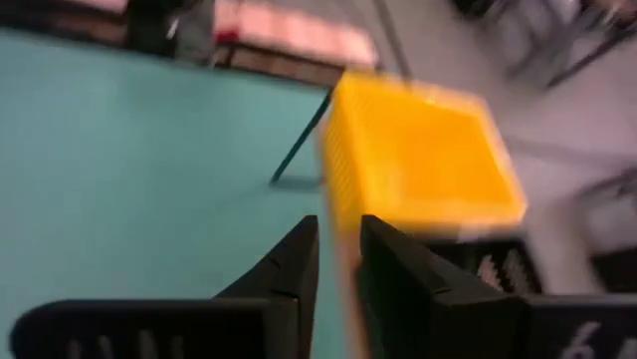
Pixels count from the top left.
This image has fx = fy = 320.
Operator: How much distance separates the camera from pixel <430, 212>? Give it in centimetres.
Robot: 23.0 cm
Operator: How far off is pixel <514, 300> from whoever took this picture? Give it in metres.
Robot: 0.037 m
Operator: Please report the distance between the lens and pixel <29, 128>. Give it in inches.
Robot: 12.7 in
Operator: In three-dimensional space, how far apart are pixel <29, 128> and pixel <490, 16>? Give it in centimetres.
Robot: 337.0 cm
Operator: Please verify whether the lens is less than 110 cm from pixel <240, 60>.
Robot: yes
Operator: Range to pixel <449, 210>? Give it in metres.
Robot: 0.238 m
